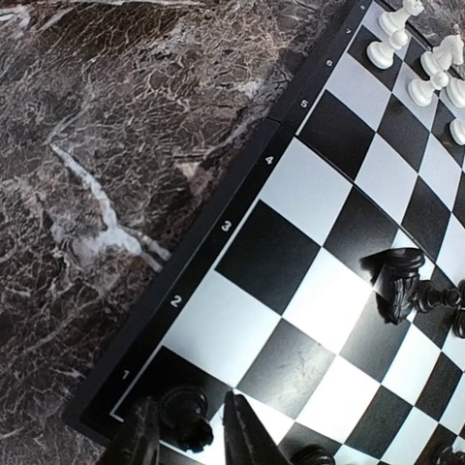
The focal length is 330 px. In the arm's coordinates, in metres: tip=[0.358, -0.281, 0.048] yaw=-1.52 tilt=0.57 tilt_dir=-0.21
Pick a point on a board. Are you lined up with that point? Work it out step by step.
Board: pixel (260, 310)
Where the gripper would land: (191, 410)
Error right in the image ≈ 0.027 m
Error up in the image ≈ 0.029 m
Image right, in the arm's axes = (cos(yaw), sin(yaw)) = (cos(-1.52), sin(-1.52)) = (0.051, -0.999)
Image up, in the arm's axes = (-sin(yaw), cos(yaw)) = (0.999, 0.051)
Move = error right × image right + error up × image up = 0.027 × (0.051, -0.999) + 0.029 × (0.999, 0.051) = (0.030, -0.025) m
New position = tip + move = (0.358, -0.281) + (0.030, -0.025) = (0.388, -0.306) m
Distance to move = √(0.030² + (-0.025)²) = 0.039 m
Lined up (within 0.02 m)? 0.039 ≥ 0.02, so no
